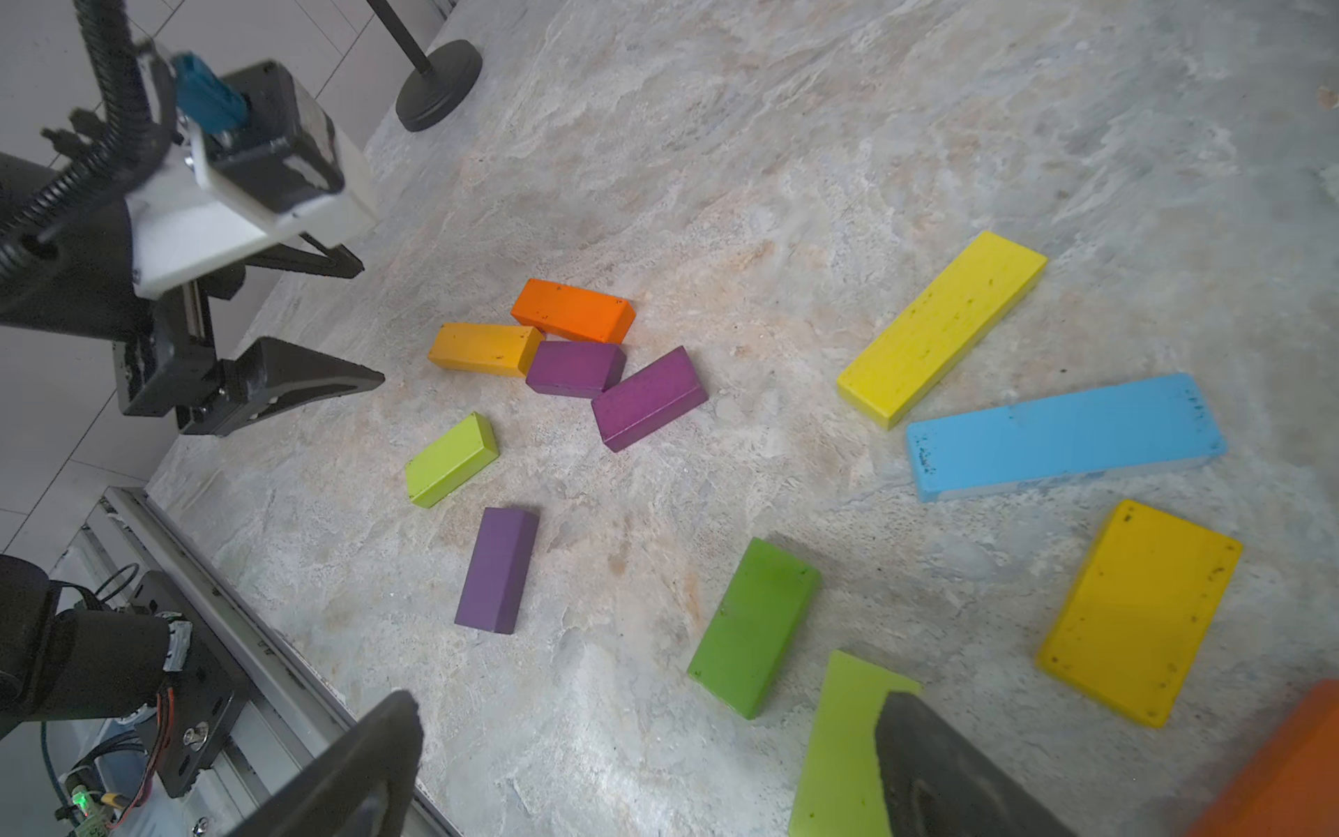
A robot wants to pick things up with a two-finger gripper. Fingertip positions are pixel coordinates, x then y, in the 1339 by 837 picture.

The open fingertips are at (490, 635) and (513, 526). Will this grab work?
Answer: No

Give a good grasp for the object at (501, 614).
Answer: [[488, 651], [522, 497]]

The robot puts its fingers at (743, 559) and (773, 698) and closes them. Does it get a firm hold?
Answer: No

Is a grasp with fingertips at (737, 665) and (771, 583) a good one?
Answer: No

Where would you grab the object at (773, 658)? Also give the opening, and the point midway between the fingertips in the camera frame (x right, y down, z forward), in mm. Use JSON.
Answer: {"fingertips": [[705, 591], [817, 663]], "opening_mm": 53, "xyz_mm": [46, 72, 200]}

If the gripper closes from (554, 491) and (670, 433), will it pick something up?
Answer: No

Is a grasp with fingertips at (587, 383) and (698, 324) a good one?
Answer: No

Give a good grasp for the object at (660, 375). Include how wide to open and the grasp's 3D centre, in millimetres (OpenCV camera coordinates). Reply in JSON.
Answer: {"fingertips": [[593, 428], [713, 376]], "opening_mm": 75, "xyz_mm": [1, -21, 265]}

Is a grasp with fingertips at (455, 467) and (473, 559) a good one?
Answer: No

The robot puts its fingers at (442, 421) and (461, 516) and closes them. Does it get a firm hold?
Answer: Yes

